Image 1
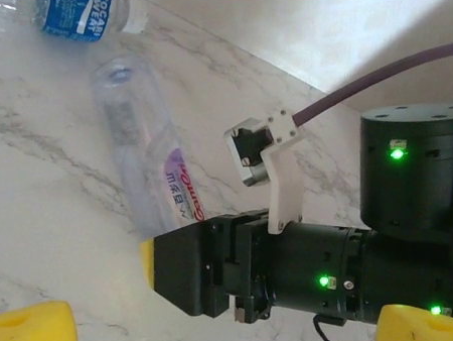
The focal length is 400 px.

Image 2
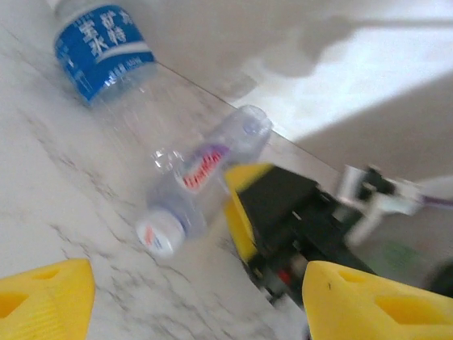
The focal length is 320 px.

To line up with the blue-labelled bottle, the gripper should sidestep left.
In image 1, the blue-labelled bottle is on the left.
